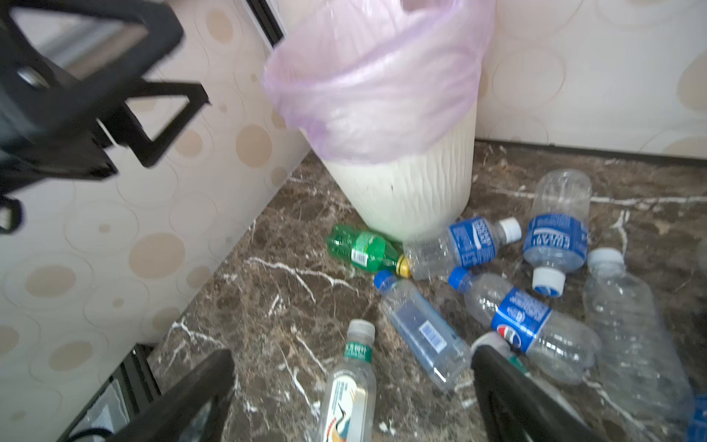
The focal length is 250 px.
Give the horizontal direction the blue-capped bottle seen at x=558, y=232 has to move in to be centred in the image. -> left
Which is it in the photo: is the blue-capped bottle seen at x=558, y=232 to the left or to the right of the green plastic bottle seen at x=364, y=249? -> right
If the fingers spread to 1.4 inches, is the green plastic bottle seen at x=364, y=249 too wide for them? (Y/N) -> Y
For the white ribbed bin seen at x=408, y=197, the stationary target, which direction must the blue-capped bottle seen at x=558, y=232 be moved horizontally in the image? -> left
